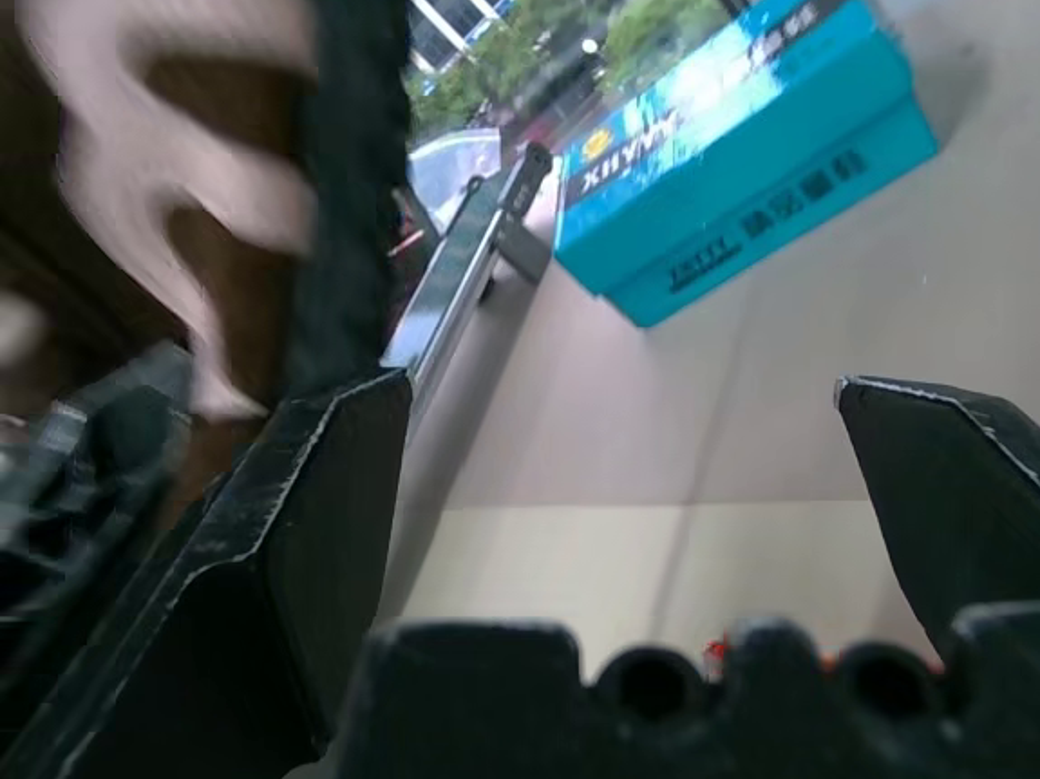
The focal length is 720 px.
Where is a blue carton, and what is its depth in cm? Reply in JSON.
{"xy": [789, 116], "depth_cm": 38.9}
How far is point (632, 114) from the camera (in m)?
0.510
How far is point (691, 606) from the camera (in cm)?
33.7
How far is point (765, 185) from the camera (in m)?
0.418
